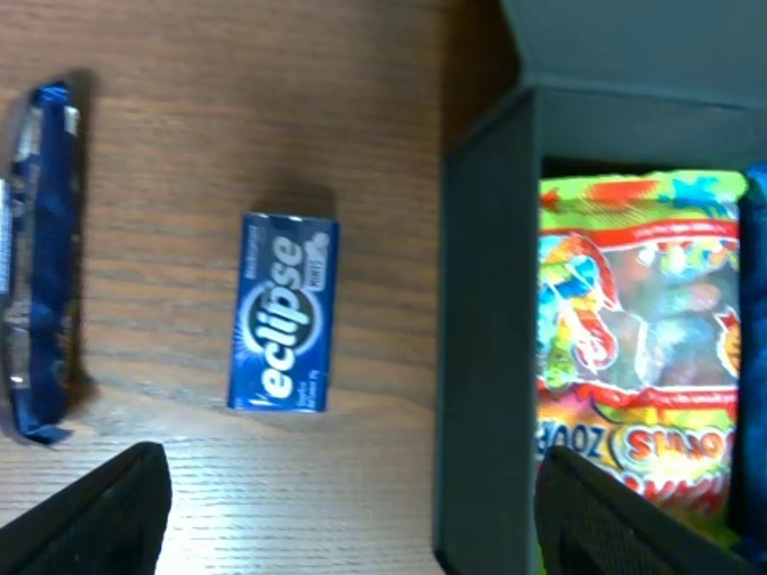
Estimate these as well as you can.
**What is the real-world size of the blue Eclipse gum pack at (290,245) at its longest, in inches? Roughly is fine. Answer in a sentence.**
In the real world, the longest dimension of the blue Eclipse gum pack at (290,245) is about 3 inches.

**Quick one: is the blue Eclipse gum pack at (290,245) under 2.2 inches wide? Write 1 for yes and 0 for no.**
1

